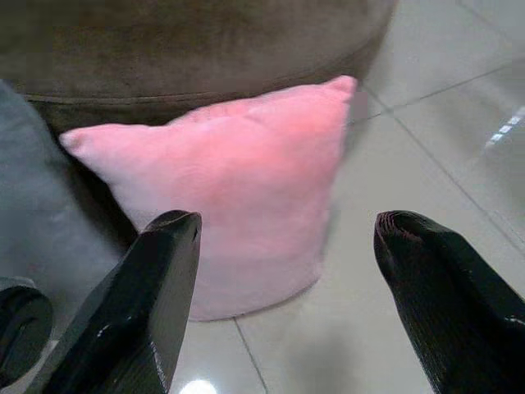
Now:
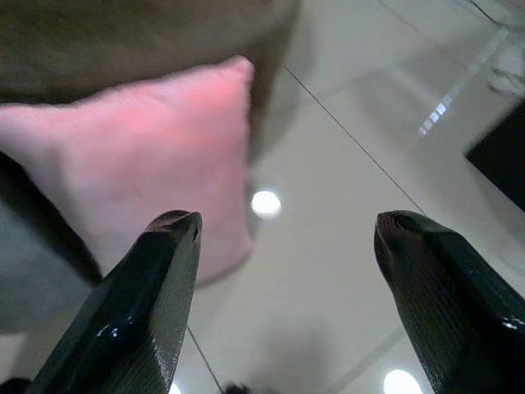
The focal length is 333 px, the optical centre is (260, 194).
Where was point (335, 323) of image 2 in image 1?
[409, 366]
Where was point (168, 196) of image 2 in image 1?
[253, 224]
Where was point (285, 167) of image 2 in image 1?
[356, 185]
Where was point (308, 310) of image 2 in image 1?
[379, 347]
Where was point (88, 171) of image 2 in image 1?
[177, 196]
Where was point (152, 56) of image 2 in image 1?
[246, 72]
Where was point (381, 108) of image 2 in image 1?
[463, 124]
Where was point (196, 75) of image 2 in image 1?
[295, 94]
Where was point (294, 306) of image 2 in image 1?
[364, 341]
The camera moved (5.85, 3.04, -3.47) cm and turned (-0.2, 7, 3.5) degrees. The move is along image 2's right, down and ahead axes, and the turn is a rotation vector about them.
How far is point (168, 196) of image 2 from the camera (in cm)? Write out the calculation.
Match in image 1: (253, 224)
Lens distortion: small
Corrected for the turn = (253, 224) rotated by (0.2, -7, -3.5) degrees = (214, 225)
Parallax in x = 214 - 168 = 46 px
Pixels from centre = 214 - 260 = -46 px
Depth = (focal length × move right - pixels from centre × move ahead) / parallax = (333 × 5.85 - (-46) × (-3.47)) / 46 = (1948.05 - 159.62) / 46 = 1788.43 / 46 = 38.9 cm
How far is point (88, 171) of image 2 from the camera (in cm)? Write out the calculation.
Match in image 1: (177, 196)
Lens distortion: small
Corrected for the turn = (177, 196) rotated by (0.2, -7, -3.5) degrees = (132, 201)
Parallax in x = 132 - 88 = 44 px
Pixels from centre = 132 - 260 = -128 px
Depth = (focal length × move right - pixels from centre × move ahead) / parallax = (333 × 5.85 - (-128) × (-3.47)) / 44 = (1948.05 - 444.16) / 44 = 1503.89 / 44 = 34.2 cm
